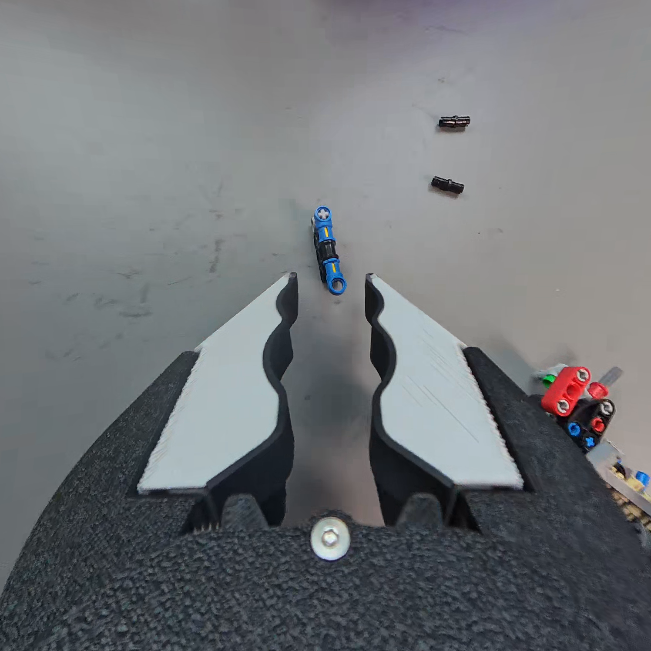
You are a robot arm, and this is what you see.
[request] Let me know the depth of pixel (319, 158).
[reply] 172 millimeters from the camera.
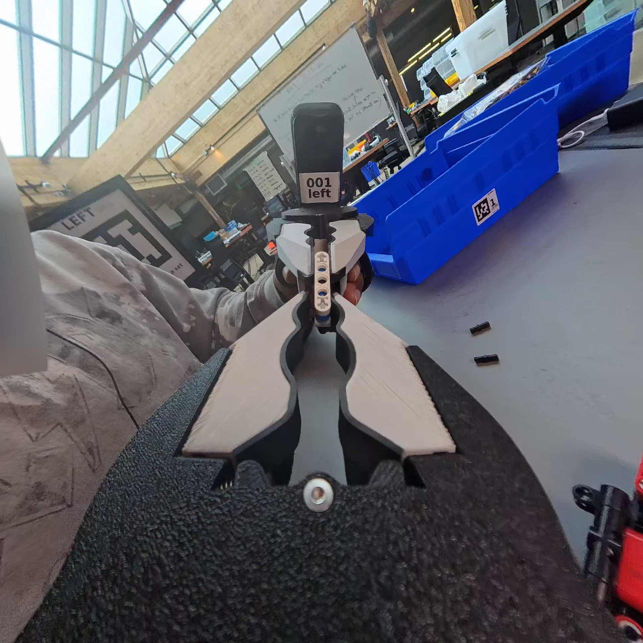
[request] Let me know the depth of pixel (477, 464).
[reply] 61 millimeters from the camera.
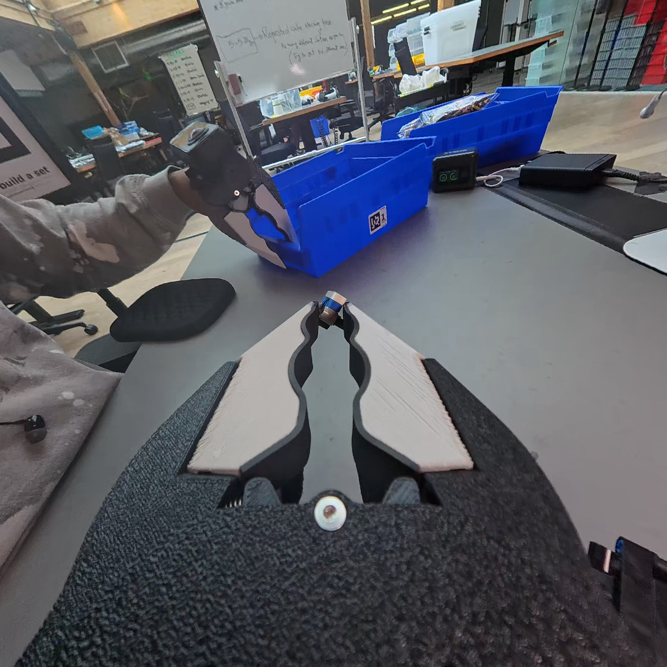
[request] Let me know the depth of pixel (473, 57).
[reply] 2410 millimeters from the camera.
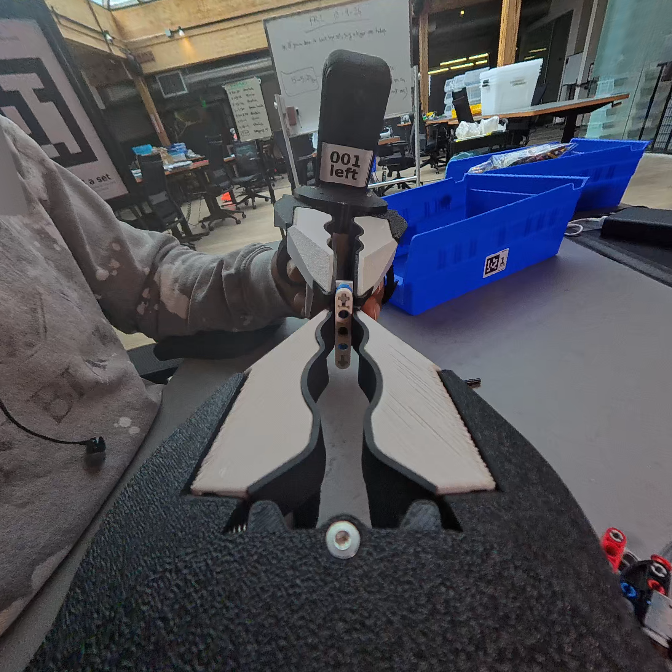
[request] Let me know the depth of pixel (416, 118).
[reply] 2165 millimeters from the camera.
